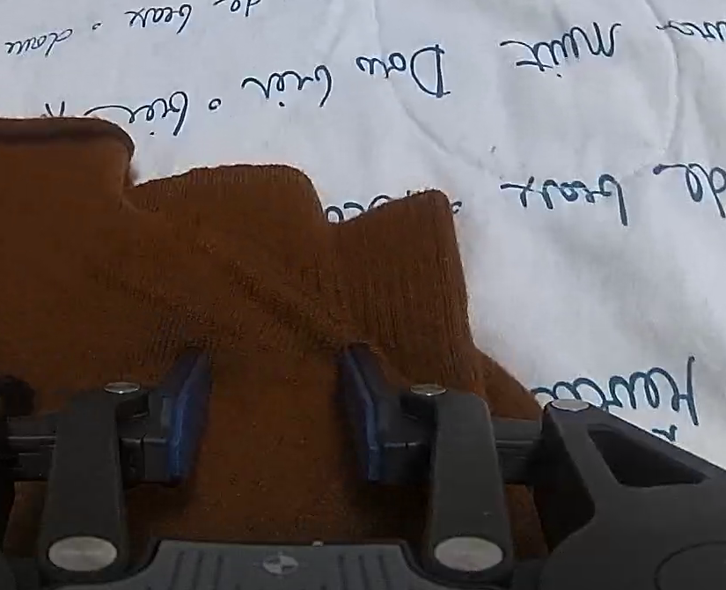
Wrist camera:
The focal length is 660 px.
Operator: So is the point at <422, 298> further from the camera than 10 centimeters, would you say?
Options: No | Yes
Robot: Yes
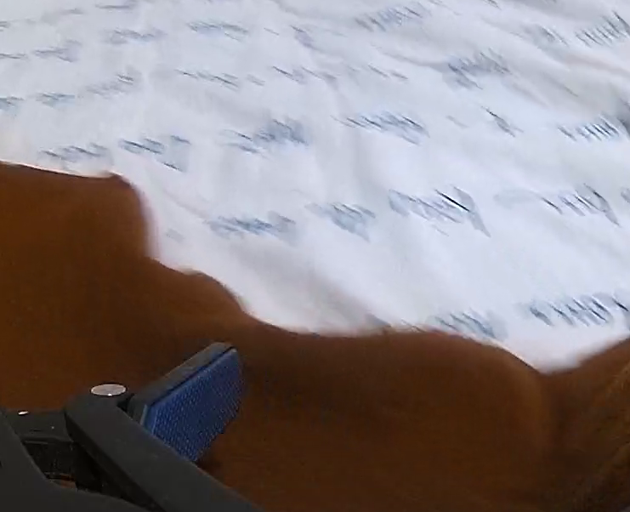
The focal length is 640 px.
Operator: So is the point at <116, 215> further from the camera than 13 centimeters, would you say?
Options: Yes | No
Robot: Yes
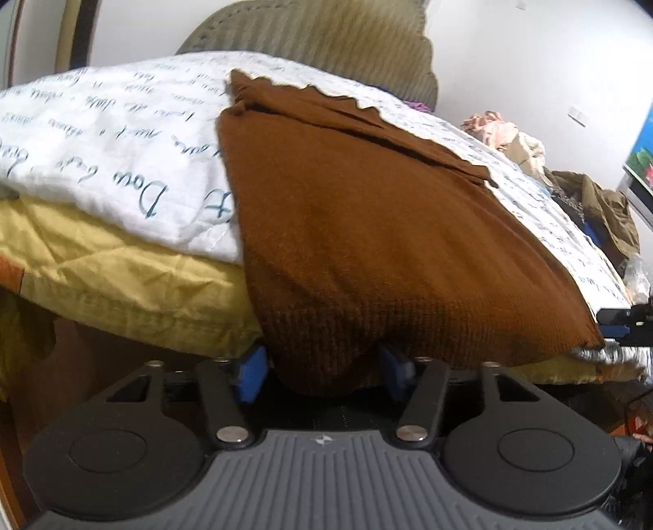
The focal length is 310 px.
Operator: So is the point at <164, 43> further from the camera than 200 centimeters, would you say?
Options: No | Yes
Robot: No
